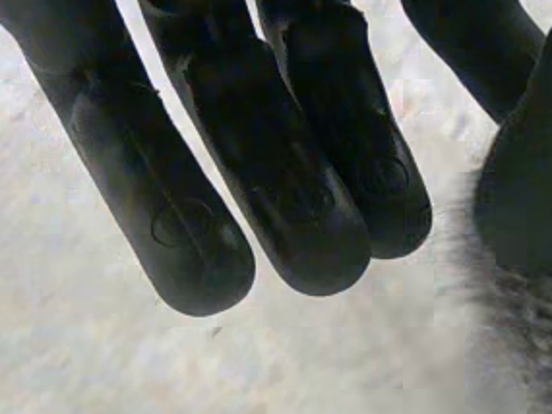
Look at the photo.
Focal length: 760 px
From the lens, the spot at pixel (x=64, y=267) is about 72.2 centimeters away.
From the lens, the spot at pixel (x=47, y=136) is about 76.2 centimeters away.
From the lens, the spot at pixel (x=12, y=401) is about 68.1 centimeters away.
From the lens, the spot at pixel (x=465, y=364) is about 70.7 centimeters away.
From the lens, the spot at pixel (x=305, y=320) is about 71.5 centimeters away.
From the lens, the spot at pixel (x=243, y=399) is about 68.8 centimeters away.
